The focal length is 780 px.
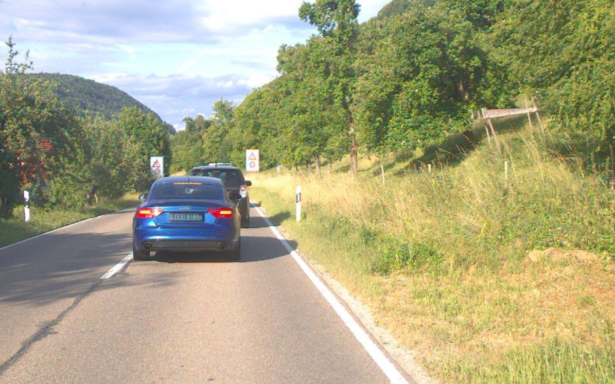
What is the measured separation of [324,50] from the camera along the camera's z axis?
35.7m

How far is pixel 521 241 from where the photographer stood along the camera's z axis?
473 inches

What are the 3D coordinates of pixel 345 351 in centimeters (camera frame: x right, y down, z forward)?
(33, 131, 684)

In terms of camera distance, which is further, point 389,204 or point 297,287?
point 389,204

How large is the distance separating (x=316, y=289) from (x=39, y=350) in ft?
14.4

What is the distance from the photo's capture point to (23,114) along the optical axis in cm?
3123

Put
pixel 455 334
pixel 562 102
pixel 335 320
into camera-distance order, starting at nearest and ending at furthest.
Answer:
pixel 455 334
pixel 335 320
pixel 562 102

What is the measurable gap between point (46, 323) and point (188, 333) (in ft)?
4.82

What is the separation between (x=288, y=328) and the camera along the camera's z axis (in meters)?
7.64

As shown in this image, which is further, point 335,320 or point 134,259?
point 134,259

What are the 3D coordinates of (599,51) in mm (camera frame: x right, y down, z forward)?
(6198, -2858, 17081)

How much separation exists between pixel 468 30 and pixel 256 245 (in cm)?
1683

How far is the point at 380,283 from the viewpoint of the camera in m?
9.89

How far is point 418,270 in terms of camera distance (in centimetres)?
1167

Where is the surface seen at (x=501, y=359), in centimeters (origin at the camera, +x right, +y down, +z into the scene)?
(159, 131, 663)

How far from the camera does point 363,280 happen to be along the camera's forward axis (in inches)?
417

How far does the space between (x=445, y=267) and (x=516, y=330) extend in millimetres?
4100

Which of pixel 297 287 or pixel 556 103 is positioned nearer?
pixel 297 287

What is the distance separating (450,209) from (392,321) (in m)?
8.11

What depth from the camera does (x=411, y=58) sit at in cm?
2965

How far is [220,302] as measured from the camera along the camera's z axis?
9.07m

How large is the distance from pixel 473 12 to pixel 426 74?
3757 millimetres

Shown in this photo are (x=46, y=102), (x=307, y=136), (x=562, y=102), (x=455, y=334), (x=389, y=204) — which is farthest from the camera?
(x=307, y=136)
